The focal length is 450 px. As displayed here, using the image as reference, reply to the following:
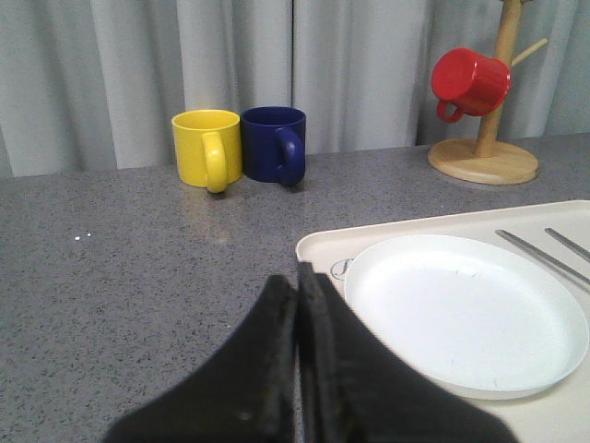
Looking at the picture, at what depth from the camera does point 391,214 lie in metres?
0.530

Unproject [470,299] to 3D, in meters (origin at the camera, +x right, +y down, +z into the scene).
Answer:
(0.151, 0.085, 0.393)

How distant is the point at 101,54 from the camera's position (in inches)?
22.66

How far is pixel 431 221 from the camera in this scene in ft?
1.627

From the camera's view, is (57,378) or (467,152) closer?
(57,378)

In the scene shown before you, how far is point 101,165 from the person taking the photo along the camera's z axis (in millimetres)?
673

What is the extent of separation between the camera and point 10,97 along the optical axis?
57.6cm

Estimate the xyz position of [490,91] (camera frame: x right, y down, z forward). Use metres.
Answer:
(0.235, -0.131, 0.548)

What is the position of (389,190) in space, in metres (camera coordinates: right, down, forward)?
(0.121, -0.013, 0.583)

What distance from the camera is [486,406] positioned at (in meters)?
0.301

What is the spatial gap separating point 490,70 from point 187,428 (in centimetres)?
57.4

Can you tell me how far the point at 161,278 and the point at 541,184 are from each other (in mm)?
489

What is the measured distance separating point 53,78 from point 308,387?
0.627m

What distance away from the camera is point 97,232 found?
49.6 cm

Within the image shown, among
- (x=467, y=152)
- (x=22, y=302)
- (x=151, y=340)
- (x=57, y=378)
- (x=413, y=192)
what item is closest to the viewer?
(x=57, y=378)

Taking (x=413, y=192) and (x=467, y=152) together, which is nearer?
(x=413, y=192)

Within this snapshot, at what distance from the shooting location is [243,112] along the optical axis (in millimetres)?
637

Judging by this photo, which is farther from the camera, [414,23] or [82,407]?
[414,23]

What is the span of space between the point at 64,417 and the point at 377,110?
0.552 meters

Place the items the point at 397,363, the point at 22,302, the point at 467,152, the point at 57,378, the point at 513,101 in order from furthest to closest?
the point at 513,101 → the point at 467,152 → the point at 22,302 → the point at 57,378 → the point at 397,363

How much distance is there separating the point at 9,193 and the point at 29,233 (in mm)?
123

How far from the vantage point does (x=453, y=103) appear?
1.839 feet

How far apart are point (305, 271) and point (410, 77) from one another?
60.8 centimetres
